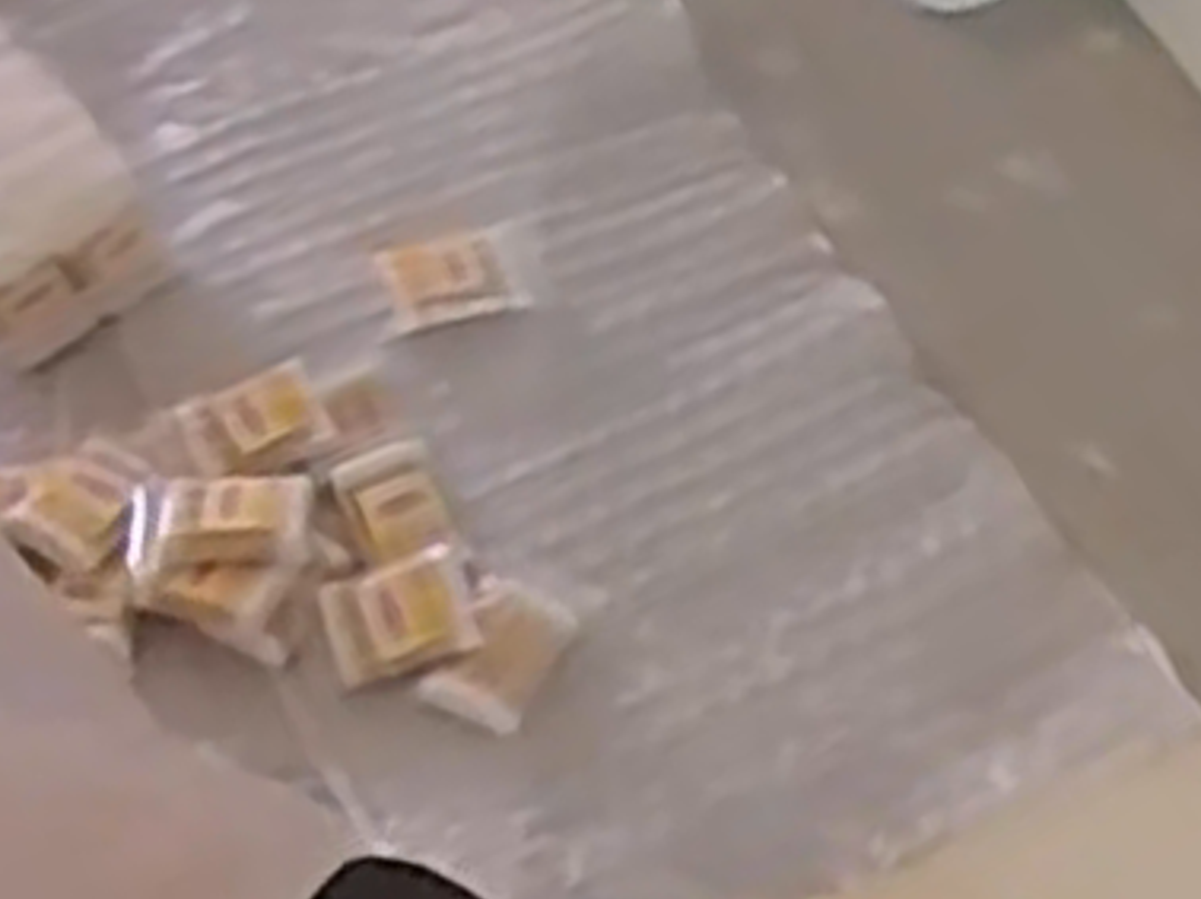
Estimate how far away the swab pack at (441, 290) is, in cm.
121.1
